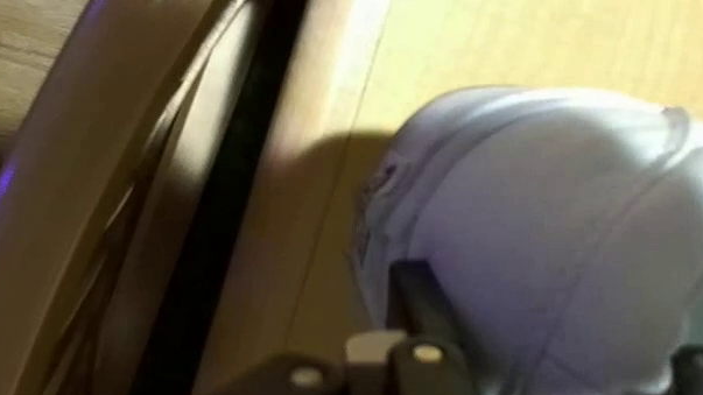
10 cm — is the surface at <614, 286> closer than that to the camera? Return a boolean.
false
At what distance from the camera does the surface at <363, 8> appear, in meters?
0.335 m.
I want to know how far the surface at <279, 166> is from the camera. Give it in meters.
Roughly 0.340 m from the viewpoint.
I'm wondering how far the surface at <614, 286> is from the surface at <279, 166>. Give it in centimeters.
Around 21.7 cm, point to point.
